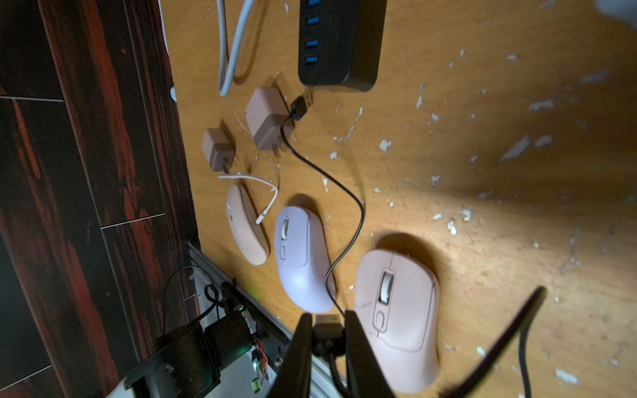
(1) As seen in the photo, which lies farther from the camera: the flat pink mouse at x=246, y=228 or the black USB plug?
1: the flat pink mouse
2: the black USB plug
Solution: 1
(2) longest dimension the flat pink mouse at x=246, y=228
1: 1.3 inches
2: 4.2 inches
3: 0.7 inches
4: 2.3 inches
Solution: 2
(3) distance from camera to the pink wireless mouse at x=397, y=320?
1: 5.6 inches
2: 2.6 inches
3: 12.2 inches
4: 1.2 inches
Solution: 1
